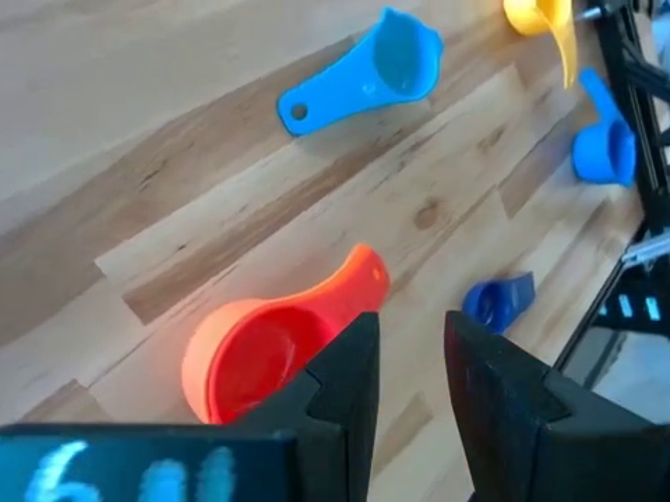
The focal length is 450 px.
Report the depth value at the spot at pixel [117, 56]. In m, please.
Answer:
0.250
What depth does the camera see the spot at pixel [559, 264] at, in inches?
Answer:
19.9
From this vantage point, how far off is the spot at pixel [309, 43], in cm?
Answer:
31.6
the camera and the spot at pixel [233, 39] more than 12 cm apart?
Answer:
yes
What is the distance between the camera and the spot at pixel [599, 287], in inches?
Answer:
22.1
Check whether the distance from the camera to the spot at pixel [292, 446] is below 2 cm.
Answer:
no
